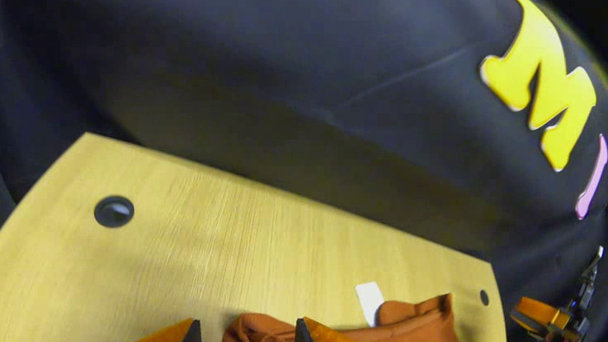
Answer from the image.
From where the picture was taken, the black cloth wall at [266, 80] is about 30.3 cm away.
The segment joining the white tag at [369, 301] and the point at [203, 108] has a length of 39.1 cm.
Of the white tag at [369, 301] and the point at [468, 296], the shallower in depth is the white tag at [369, 301].
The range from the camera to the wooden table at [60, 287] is 16.2 cm.
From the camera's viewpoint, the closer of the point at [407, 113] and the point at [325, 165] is the point at [407, 113].
